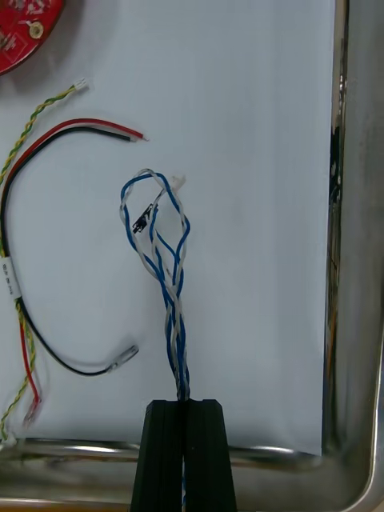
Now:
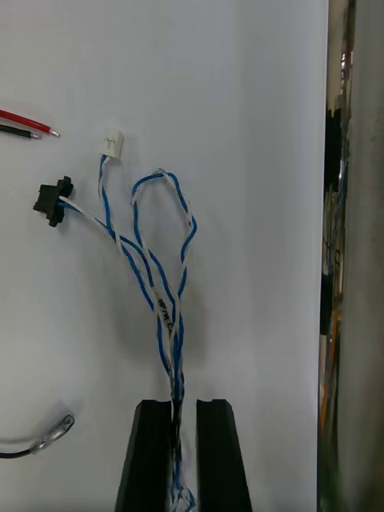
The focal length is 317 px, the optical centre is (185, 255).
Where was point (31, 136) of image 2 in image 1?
[130, 140]
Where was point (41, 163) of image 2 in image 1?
[134, 158]
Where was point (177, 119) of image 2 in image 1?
[227, 130]
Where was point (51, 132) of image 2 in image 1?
[143, 138]
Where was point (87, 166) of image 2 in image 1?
[165, 160]
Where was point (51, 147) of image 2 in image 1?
[142, 147]
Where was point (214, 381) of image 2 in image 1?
[245, 320]
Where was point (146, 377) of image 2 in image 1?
[195, 315]
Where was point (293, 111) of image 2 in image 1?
[306, 124]
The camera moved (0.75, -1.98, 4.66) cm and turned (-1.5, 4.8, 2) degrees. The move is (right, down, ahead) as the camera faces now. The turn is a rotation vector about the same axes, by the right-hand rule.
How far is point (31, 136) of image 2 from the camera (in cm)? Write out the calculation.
Match in image 1: (130, 140)
Lens distortion: small
With the camera's turn undone = (130, 140) rotated by (1.5, -4.8, -2) degrees = (97, 131)
Disparity in x = 97 - 31 = 66 px
Pixels from centre = 97 - 185 = -88 px
Depth = (focal length · move right - pixels from centre · move ahead) / disparity = (317 · 0.75 - (-88) · 4.66) / 66 = (237.75 - (-410.08)) / 66 = 647.83 / 66 = 9.8 cm
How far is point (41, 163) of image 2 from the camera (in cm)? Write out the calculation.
Match in image 1: (134, 158)
Lens distortion: small
With the camera's turn undone = (134, 158) rotated by (1.5, -4.8, -2) degrees = (102, 149)
Disparity in x = 102 - 41 = 61 px
Pixels from centre = 102 - 185 = -83 px
Depth = (focal length · move right - pixels from centre · move ahead) / disparity = (317 · 0.75 - (-83) · 4.66) / 61 = (237.75 - (-386.78)) / 61 = 624.53 / 61 = 10.2 cm
